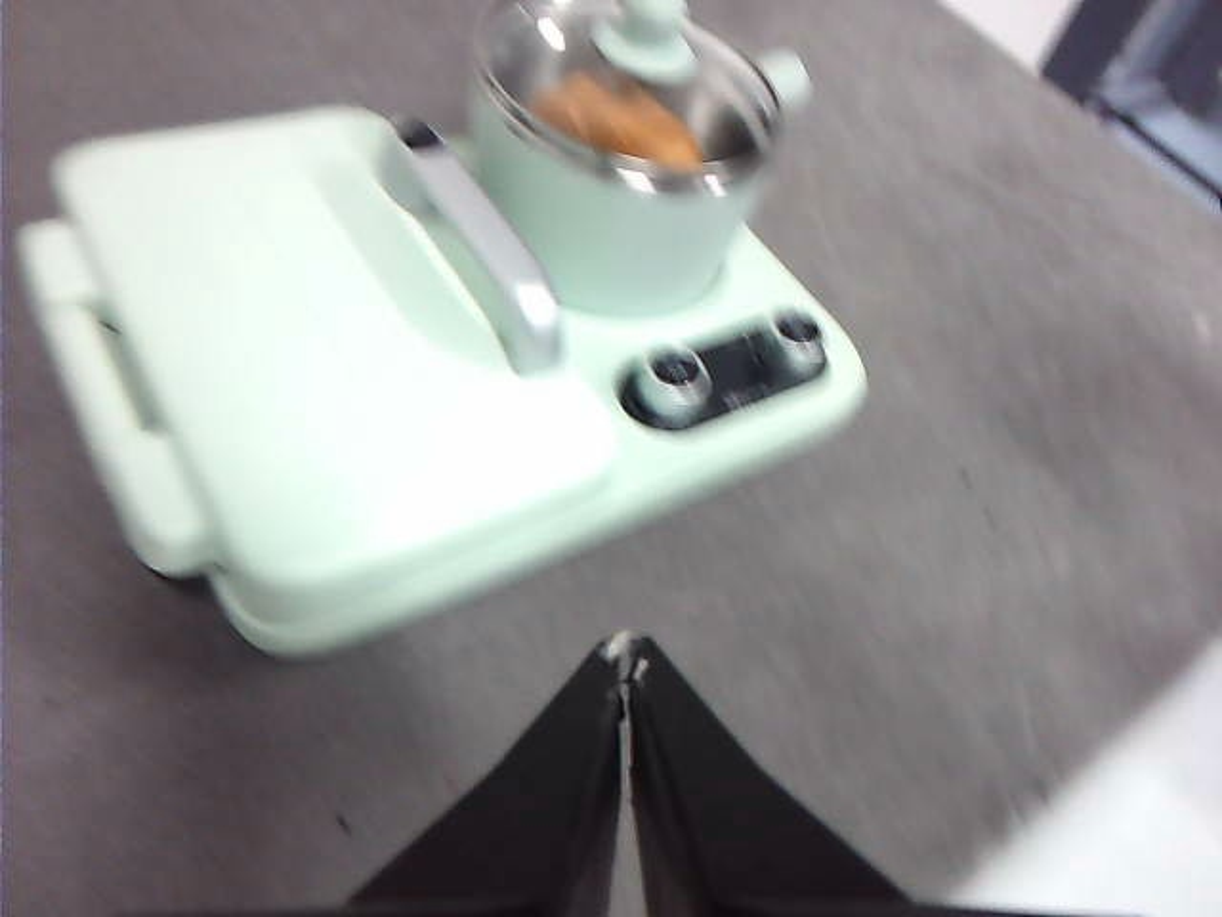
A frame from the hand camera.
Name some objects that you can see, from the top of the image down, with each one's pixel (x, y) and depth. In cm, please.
glass pot lid: [632, 90]; 43.8 cm
orange food: [629, 119]; 43.1 cm
mint green cooking pot: [611, 234]; 41.3 cm

